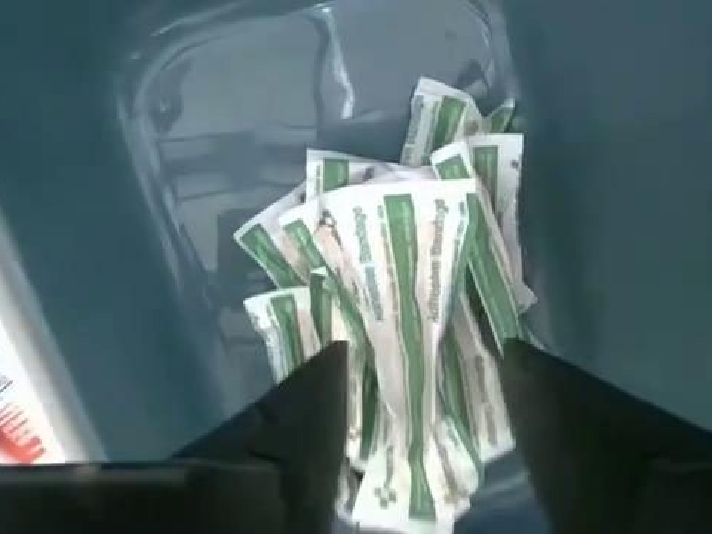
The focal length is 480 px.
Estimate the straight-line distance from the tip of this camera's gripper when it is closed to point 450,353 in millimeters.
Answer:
12

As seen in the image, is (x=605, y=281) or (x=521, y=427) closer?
(x=521, y=427)

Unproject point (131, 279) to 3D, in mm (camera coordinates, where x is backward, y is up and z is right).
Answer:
(-132, -3, -60)

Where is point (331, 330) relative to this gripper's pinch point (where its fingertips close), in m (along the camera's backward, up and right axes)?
(-0.016, 0.004, -0.021)

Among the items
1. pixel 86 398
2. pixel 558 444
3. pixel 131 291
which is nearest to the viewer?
pixel 558 444

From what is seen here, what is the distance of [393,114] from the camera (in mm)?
135

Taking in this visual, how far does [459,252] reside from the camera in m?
0.11

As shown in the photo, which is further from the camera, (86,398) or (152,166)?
(152,166)

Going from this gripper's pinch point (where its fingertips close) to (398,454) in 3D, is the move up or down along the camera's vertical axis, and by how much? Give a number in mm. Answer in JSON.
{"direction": "down", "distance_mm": 25}

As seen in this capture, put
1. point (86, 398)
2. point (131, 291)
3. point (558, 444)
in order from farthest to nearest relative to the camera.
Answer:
point (131, 291) > point (86, 398) > point (558, 444)

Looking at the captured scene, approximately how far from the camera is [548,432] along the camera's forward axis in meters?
0.08

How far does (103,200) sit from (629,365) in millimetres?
147

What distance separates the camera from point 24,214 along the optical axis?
0.10 meters

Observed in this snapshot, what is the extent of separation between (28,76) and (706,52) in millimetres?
137

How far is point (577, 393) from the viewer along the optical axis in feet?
0.24

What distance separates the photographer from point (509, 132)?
13.4cm

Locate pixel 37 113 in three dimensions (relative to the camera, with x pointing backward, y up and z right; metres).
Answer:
(-0.113, 0.035, -0.073)

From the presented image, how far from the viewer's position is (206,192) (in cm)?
14.0

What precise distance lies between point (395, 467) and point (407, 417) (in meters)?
0.01

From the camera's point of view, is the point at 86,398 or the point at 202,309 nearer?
the point at 86,398

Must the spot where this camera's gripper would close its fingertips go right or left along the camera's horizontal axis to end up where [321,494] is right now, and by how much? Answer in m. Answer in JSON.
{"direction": "left", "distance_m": 0.021}

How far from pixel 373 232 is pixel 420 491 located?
6.4 cm

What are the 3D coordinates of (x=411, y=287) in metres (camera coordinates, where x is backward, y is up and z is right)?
(-0.108, -0.005, 0.013)

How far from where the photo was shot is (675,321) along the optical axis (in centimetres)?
10.6

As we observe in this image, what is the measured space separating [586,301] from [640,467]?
89 millimetres

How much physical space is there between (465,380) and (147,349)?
0.09 metres

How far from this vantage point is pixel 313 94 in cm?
13.4
